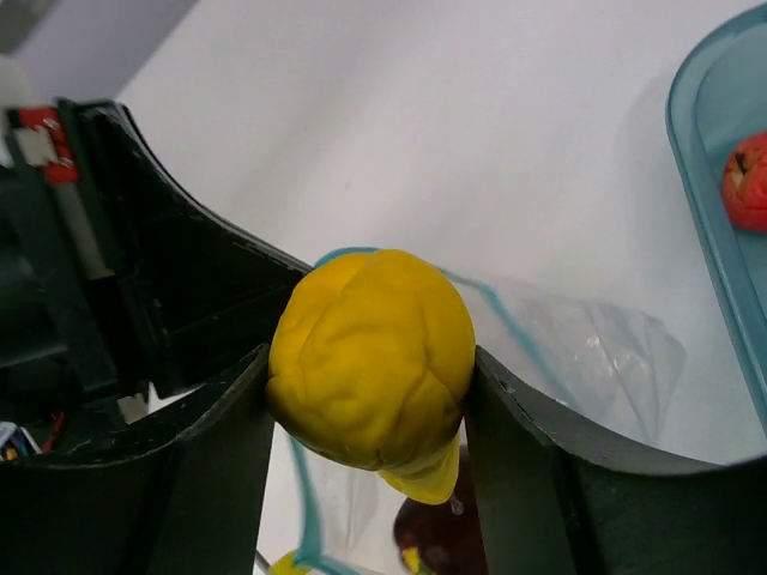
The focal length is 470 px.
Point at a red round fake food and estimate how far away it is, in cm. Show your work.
Pixel: (744, 182)
Edges: (744, 140), (744, 229)
Size in pixels = 229 - 140 = 89 px
Actual size ≈ 5.6 cm
Distance = focal length × actual size / size in pixels = 470 × 5.6 / 89 = 29.6 cm
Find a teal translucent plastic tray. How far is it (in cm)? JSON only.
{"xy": [717, 98], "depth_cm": 30.1}
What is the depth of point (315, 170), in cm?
44.4
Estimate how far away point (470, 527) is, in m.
0.24
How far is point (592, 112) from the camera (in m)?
0.38
